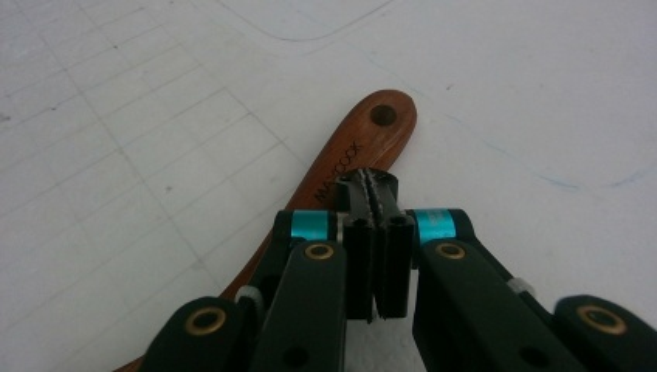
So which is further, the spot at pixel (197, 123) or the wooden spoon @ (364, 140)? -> the spot at pixel (197, 123)
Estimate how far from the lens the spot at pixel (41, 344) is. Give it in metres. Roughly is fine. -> around 0.09 m
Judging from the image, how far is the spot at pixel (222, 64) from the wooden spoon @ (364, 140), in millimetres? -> around 88 mm
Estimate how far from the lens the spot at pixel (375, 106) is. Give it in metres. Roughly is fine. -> around 0.11 m
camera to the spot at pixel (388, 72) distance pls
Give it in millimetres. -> around 150 mm
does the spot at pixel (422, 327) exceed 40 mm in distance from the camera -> yes
